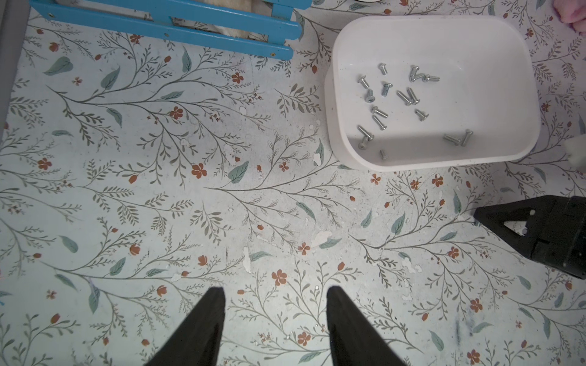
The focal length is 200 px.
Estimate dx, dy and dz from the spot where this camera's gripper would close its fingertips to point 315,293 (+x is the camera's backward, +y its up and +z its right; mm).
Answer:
(-169, -84, 45)

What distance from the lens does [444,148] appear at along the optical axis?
297 mm

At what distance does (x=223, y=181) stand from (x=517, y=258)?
0.434 metres

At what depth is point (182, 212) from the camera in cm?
25.6

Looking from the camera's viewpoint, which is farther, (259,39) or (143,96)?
(259,39)

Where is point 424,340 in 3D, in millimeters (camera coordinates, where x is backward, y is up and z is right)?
(-277, -201, 195)

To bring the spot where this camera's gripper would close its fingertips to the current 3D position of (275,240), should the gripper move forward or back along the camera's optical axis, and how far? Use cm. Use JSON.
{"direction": "forward", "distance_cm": 16.9}

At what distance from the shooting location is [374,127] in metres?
0.289

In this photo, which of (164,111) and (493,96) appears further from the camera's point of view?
(493,96)

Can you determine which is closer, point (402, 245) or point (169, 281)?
point (169, 281)

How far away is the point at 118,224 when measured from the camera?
9.77 inches

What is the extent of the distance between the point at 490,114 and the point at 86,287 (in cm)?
56.4

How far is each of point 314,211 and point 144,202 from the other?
212 mm

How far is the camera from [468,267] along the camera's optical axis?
0.291 metres

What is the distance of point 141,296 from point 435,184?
41.0cm

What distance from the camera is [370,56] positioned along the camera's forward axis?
281 millimetres

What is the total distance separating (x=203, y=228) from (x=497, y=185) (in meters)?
0.424

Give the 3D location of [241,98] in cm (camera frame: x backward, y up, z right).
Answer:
(-27.5, 10.5, -5.2)

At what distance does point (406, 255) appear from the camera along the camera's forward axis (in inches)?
11.13

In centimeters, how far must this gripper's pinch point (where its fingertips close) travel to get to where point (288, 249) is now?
17.3

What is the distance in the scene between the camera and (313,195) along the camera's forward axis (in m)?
0.274

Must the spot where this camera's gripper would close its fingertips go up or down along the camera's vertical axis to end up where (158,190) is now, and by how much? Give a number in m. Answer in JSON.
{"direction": "up", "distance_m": 0.040}

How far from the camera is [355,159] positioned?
21.6 centimetres

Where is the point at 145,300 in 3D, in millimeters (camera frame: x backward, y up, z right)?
(-245, -133, -161)

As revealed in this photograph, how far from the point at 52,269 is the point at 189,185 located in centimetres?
17.7
